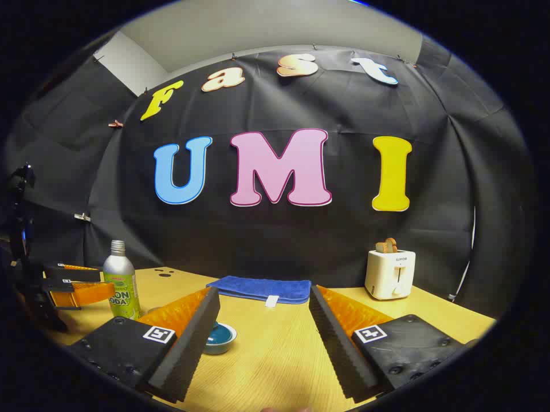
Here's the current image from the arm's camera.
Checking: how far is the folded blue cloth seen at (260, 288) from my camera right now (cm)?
53.2 cm
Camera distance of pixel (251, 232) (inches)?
25.1 in
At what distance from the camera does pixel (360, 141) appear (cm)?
54.0 cm
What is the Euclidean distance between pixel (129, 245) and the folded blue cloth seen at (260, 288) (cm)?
82.1 cm
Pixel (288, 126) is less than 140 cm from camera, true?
yep
